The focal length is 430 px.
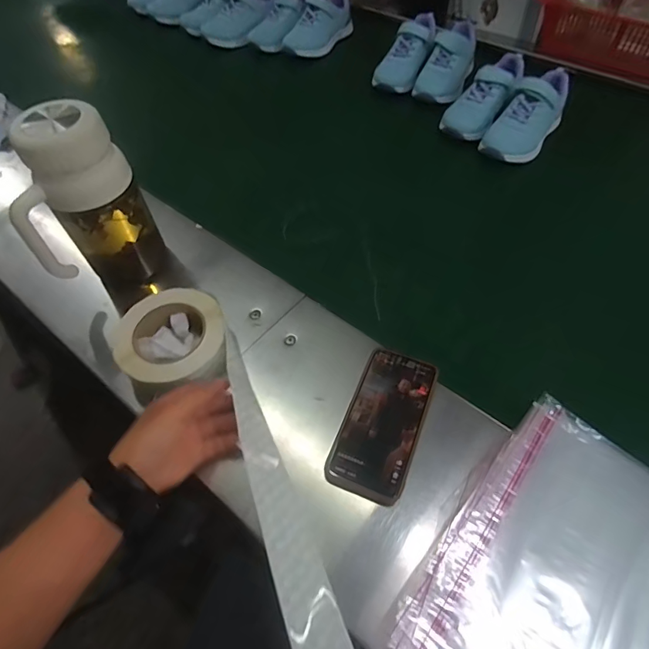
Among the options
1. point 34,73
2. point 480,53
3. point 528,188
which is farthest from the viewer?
point 34,73

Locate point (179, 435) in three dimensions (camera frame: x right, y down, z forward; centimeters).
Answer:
(-13.1, 10.0, 39.0)

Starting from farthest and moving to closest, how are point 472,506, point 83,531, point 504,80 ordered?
point 504,80 > point 472,506 > point 83,531

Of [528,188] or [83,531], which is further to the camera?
[528,188]

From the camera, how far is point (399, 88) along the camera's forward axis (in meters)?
0.837

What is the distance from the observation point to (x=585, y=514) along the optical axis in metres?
0.391

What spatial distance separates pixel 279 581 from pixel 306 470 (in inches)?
4.29

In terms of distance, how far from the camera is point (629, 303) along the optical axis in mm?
686

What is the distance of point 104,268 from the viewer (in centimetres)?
57.3

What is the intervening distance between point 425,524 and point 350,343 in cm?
20.6

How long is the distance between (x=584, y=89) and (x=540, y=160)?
136mm

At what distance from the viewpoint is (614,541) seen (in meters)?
0.377

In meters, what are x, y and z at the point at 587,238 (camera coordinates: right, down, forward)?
(0.469, -0.153, 0.771)

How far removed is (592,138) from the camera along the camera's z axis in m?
0.782

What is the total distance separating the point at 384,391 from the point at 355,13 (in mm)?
974

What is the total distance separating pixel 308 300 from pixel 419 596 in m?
0.334

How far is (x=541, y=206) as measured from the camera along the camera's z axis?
0.826 m

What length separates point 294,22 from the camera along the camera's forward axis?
946 millimetres

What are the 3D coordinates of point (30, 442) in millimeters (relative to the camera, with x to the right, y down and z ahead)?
(-550, 221, 807)

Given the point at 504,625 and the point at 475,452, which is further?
the point at 475,452

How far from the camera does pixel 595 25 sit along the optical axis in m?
0.845

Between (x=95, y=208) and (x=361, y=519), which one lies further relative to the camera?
(x=95, y=208)

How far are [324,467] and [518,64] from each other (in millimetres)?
806
